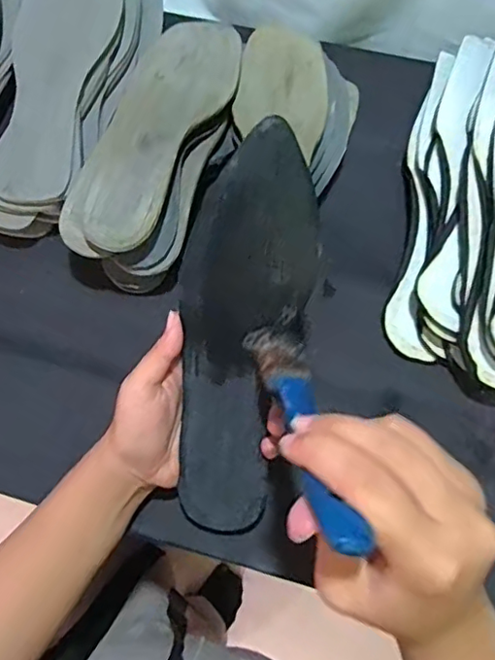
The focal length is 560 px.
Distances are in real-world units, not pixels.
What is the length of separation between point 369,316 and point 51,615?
1.011 ft

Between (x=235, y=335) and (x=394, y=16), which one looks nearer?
(x=235, y=335)

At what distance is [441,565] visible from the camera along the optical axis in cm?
21.6

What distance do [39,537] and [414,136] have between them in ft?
1.421

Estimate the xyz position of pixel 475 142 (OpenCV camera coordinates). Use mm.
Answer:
(175, -149, 449)

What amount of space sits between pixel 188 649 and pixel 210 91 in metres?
0.460

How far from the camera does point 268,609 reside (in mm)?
1188

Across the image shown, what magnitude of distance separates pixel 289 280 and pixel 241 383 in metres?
0.073

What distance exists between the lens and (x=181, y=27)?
0.480m

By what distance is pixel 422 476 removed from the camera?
0.225 m

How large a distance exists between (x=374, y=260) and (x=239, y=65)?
202 millimetres

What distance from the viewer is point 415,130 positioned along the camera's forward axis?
1.635 ft

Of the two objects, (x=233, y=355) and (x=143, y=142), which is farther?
(x=143, y=142)

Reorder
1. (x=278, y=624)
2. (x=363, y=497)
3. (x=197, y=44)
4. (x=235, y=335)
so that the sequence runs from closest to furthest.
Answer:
(x=363, y=497), (x=235, y=335), (x=197, y=44), (x=278, y=624)

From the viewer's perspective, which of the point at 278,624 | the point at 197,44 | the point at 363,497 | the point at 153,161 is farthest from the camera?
the point at 278,624

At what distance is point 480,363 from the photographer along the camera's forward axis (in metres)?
0.415

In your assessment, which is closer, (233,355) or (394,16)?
(233,355)

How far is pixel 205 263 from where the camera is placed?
13.30 inches

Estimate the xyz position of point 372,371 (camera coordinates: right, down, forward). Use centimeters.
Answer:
(9.4, 3.0, 45.1)

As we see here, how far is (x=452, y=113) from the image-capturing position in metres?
0.477

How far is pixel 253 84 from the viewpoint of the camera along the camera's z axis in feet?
1.553

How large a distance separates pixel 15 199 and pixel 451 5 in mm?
592

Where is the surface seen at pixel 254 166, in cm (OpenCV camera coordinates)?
(0.3, -9.5, 32.0)
